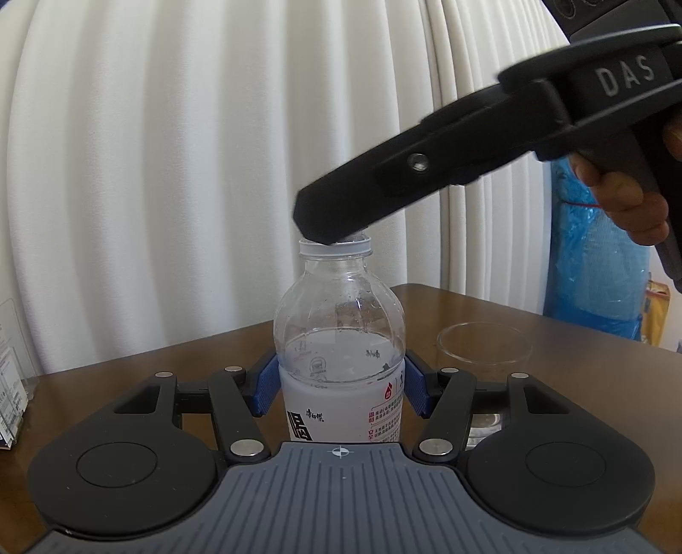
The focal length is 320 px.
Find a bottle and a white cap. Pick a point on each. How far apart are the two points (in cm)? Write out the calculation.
Bottle: at (339, 322), depth ≈ 11.4 cm
White cap: at (356, 245), depth ≈ 12.0 cm
Difference across the image ≈ 2.9 cm
Depth difference = 12.0 - 11.4 = 0.6 cm
Straight-line distance = √(difference across the image² + depth difference²) = √(2.9² + 0.6²) = 3.0 cm
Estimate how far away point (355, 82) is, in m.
0.56
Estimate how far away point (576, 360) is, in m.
0.31
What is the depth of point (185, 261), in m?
0.45
